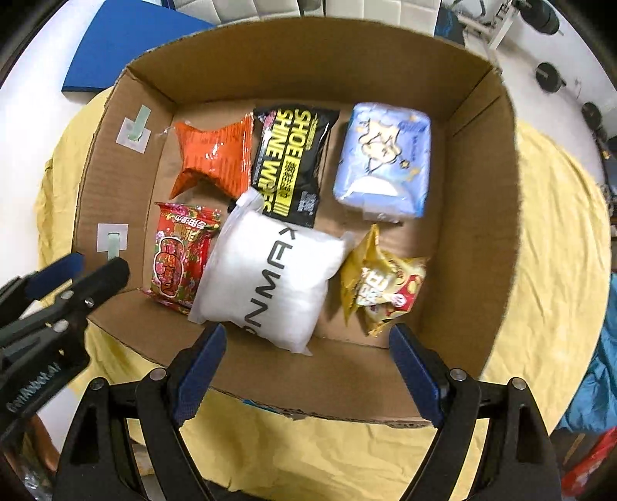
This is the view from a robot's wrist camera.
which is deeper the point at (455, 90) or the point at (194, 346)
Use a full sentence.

Out of the point at (455, 90) and the point at (194, 346), the one further from the camera is the point at (455, 90).

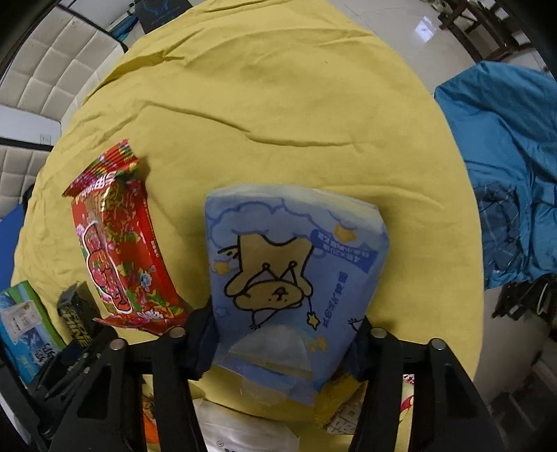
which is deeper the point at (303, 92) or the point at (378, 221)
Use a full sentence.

Out of the point at (303, 92) and the point at (378, 221), the one further from the camera is the point at (303, 92).

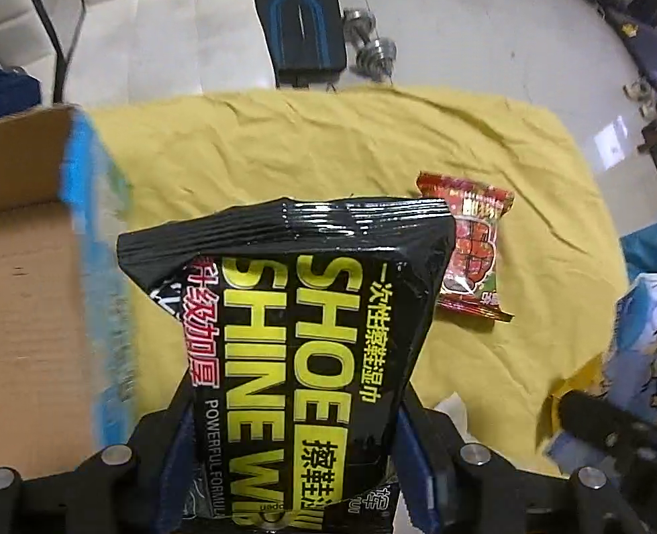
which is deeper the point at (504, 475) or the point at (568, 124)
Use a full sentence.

Out of the point at (504, 475) and the point at (568, 124), the one further from the camera is the point at (568, 124).

